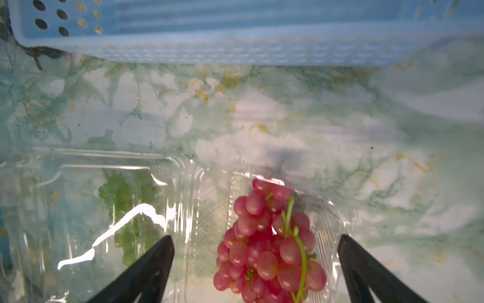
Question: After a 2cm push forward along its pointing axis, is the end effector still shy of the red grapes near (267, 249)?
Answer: yes

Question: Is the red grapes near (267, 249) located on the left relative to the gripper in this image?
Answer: no

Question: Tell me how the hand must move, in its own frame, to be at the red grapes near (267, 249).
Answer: right 1.4cm, down 5.3cm, forward 3.4cm

